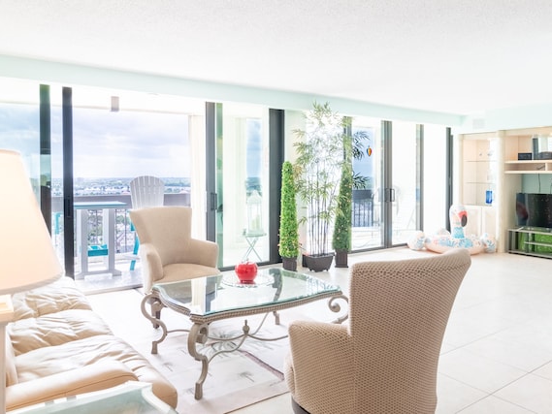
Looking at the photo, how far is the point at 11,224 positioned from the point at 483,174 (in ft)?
28.7

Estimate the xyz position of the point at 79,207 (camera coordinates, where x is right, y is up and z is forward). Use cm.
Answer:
(-247, 0, 576)

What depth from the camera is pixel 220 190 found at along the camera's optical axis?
6.09m

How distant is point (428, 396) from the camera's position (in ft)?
6.98

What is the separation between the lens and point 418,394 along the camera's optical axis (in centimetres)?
208

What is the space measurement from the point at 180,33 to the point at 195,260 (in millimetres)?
2089

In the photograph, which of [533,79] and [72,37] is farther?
[533,79]

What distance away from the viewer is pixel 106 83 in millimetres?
4799

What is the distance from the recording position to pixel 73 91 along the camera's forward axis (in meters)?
5.15

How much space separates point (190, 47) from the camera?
400cm

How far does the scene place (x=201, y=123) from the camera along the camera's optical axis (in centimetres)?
632

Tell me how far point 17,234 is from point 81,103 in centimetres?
553

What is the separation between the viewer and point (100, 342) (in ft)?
7.57

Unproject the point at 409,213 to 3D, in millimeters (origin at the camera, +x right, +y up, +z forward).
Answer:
(2513, -127, 8609)

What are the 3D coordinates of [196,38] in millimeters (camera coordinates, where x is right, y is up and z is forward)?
(-649, 1377, 3748)

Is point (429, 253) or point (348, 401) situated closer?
point (348, 401)

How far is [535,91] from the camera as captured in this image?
6149mm

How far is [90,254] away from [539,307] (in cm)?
532

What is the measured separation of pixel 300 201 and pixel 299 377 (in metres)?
4.46

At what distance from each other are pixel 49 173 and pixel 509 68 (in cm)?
499

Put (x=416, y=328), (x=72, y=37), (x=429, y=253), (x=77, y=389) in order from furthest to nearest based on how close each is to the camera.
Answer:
(x=429, y=253) → (x=72, y=37) → (x=416, y=328) → (x=77, y=389)

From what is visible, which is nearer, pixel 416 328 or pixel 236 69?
pixel 416 328

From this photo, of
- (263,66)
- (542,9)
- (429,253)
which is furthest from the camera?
(429,253)
